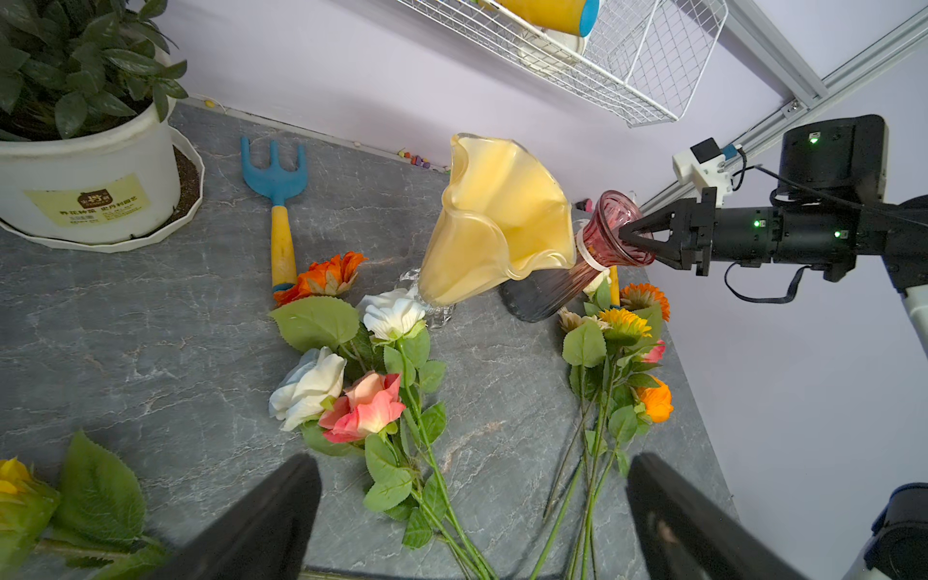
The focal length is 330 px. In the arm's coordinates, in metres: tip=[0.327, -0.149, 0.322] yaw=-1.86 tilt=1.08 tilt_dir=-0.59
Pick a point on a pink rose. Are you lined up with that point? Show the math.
Pink rose: at (369, 407)
Where the gripper would land if lowered vertically: (316, 484)
Gap right in the image ≈ 0.026 m
Gap up in the image ≈ 0.061 m
Image right, in the arm's axes = (cos(yaw), sin(yaw)) = (cos(-1.86), sin(-1.86)) = (-0.285, -0.958)
Image up, in the arm's axes = (-sin(yaw), cos(yaw)) = (0.958, -0.285)
Move = gap right × image right + gap up × image up = 0.026 × (-0.285, -0.958) + 0.061 × (0.958, -0.285) = (0.051, -0.042) m
New position = tip + move = (0.327, -0.149) + (0.051, -0.042) = (0.378, -0.191) m
Length of the move = √(0.051² + (-0.042)²) = 0.066 m
Lined up (within 0.02 m)? 0.066 ≥ 0.02, so no
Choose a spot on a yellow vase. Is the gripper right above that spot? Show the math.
Yellow vase: at (507, 190)
Where the gripper would land if lowered vertically: (316, 484)
Gap right in the image ≈ 0.107 m
Gap up in the image ≈ 0.253 m
Image right, in the arm's axes = (cos(yaw), sin(yaw)) = (cos(-1.86), sin(-1.86)) = (-0.285, -0.958)
Image up, in the arm's axes = (-sin(yaw), cos(yaw)) = (0.958, -0.285)
Move = gap right × image right + gap up × image up = 0.107 × (-0.285, -0.958) + 0.253 × (0.958, -0.285) = (0.212, -0.175) m
New position = tip + move = (0.327, -0.149) + (0.212, -0.175) = (0.539, -0.324) m
Length of the move = √(0.212² + (-0.175)²) = 0.275 m
Lined up (within 0.02 m)? 0.275 ≥ 0.02, so no
